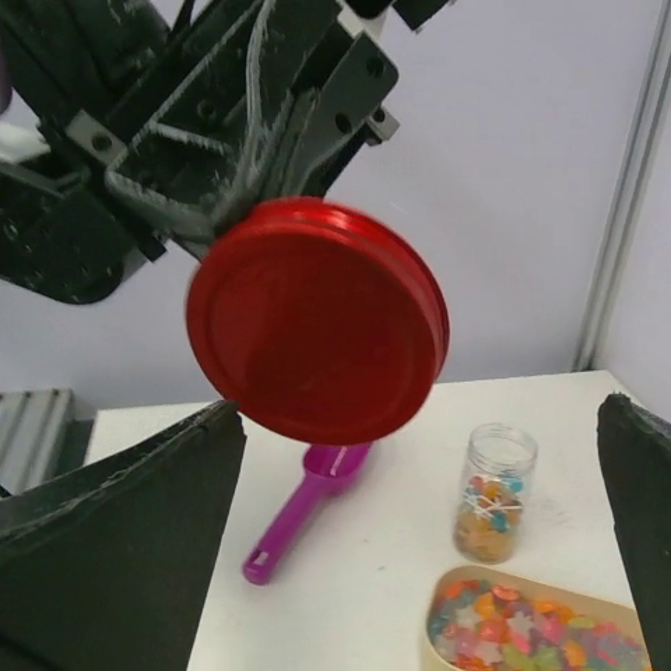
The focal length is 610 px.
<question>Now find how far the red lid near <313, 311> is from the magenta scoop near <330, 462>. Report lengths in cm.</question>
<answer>51.0 cm</answer>
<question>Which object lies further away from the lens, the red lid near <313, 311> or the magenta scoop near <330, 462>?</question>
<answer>the magenta scoop</answer>
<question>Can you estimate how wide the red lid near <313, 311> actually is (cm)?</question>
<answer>6.0 cm</answer>
